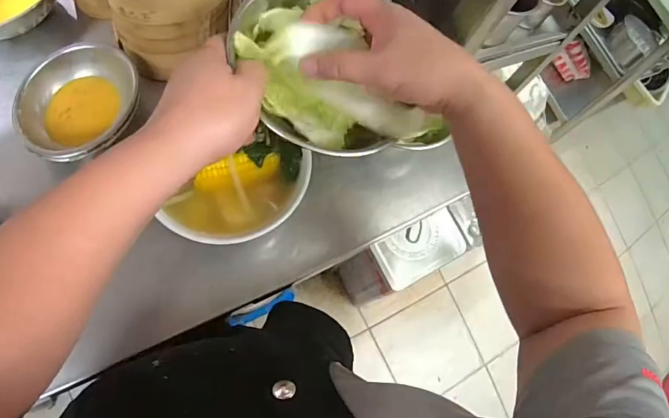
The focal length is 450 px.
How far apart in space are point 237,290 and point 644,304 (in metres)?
1.897

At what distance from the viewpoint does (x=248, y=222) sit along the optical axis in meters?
0.434

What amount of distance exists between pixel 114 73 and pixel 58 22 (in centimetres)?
19.3

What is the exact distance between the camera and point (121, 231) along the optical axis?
0.253m

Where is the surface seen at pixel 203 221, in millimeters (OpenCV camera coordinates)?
(-126, 12, 424)

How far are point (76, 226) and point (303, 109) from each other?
0.227 m

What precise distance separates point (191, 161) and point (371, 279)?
3.268ft

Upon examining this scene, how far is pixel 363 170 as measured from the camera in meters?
0.554

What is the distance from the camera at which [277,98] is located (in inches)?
15.29

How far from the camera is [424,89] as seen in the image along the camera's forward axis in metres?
0.308

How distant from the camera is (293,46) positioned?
33.8 centimetres

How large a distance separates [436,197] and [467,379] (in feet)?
3.019

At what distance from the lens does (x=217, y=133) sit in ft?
0.942

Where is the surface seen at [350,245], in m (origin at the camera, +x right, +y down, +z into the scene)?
(0.019, 0.043, 0.537)

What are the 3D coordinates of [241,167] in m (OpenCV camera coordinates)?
(-0.092, -0.042, 0.443)

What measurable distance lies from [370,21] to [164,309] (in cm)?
36.7

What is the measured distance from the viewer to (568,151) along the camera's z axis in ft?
5.477

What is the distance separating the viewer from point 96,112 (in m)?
0.489
